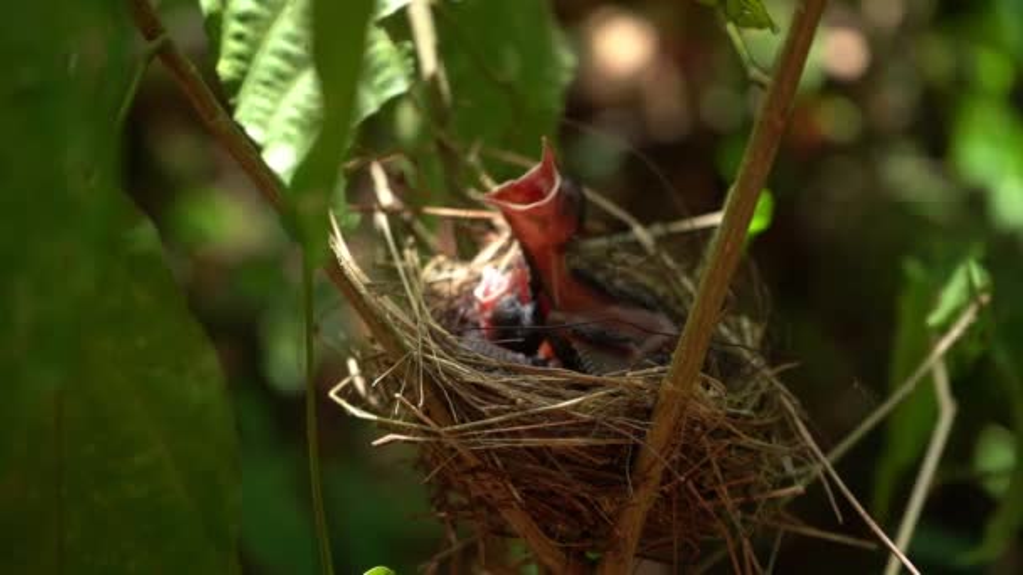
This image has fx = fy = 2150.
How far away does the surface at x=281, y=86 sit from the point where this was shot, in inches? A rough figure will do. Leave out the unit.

16

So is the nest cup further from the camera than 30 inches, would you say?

no

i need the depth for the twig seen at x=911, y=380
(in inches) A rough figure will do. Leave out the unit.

20

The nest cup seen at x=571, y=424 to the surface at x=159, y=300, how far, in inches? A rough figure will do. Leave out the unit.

4

